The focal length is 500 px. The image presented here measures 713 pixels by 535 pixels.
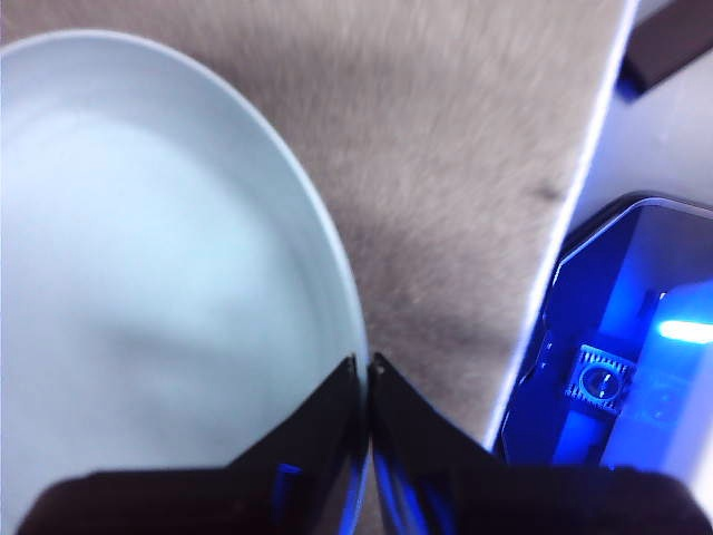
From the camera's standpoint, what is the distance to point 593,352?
2.495 ft

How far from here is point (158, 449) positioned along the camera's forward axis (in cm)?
17.2

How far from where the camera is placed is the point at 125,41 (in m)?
0.150

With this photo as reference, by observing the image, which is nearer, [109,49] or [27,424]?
[109,49]

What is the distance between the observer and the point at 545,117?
14.7 cm

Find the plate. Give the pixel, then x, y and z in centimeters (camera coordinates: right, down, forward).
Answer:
[146, 245], at (-7.4, -0.8, 17.1)

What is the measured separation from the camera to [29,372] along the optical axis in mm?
181

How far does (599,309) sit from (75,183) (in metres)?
0.833

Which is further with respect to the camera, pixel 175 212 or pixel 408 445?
pixel 175 212

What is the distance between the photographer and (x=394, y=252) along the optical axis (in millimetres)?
157

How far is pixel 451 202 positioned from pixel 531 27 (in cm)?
5.5

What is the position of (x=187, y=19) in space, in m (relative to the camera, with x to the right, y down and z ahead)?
(-0.062, -0.088, 0.179)

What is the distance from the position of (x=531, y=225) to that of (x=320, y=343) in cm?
7.2

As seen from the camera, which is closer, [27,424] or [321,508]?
[321,508]

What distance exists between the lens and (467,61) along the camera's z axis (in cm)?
15.3

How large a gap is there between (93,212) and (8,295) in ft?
0.151

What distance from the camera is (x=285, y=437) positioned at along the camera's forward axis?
3.48 inches

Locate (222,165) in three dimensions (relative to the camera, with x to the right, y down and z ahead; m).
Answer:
(-0.045, -0.032, 0.160)
